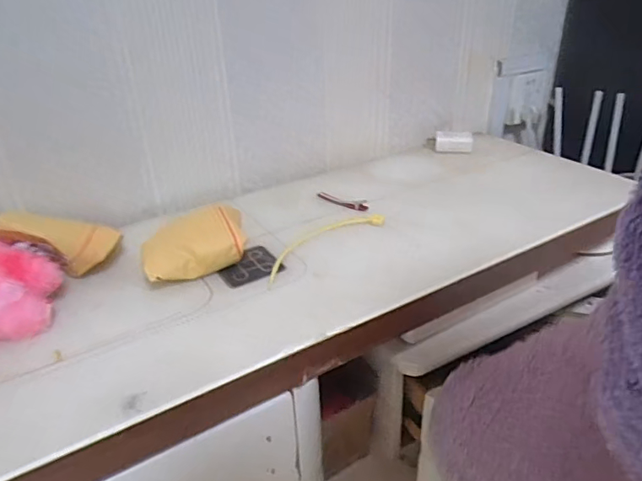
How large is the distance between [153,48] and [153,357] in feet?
1.227

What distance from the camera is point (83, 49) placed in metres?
0.561

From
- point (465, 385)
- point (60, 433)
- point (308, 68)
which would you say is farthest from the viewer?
point (308, 68)

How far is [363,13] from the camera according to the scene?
0.728 m

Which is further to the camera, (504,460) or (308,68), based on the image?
(308,68)

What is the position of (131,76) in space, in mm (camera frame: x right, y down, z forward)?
(-227, -197, 597)

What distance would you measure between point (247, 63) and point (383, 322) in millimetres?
398

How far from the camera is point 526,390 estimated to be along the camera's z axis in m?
0.393

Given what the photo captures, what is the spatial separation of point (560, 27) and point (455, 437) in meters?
0.835

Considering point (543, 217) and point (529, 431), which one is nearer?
point (529, 431)

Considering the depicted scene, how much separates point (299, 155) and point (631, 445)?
1.933 ft

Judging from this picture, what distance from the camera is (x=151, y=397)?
389 mm

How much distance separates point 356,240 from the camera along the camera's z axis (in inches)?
23.32

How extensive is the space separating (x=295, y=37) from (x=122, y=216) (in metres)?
0.333

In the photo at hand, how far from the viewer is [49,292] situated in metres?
0.471

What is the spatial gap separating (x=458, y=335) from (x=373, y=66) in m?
0.424

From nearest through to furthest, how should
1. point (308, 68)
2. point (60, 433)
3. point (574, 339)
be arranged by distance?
point (60, 433) → point (574, 339) → point (308, 68)

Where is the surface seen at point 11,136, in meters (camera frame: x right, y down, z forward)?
(-0.343, -0.115, 0.554)

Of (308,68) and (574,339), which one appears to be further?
(308,68)

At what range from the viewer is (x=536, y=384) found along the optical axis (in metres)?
0.392

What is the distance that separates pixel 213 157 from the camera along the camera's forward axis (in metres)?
0.686

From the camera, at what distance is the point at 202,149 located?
67.4 cm

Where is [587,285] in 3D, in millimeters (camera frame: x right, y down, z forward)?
(387, 65, 724)
